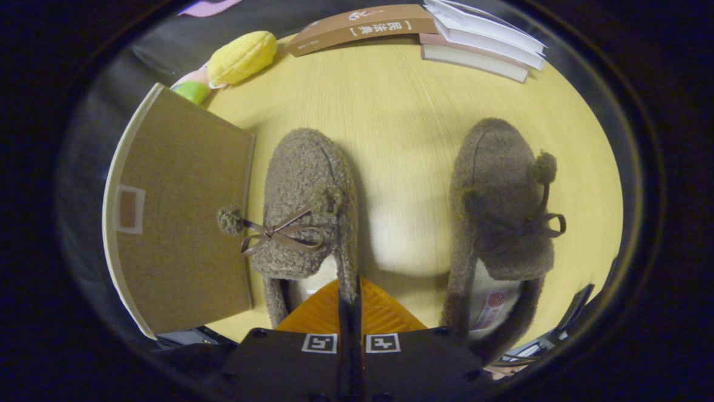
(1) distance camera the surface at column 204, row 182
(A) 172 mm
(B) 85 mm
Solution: A
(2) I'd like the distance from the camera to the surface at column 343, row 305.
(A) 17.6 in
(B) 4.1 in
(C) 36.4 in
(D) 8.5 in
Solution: B
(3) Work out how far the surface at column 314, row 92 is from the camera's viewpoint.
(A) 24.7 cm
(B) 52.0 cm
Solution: A
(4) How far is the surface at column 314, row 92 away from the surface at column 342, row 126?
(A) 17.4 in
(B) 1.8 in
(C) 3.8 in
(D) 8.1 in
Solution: C
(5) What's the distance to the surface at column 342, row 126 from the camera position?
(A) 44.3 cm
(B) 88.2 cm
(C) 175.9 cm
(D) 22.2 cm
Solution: D
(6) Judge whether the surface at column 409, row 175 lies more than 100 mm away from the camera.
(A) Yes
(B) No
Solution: A
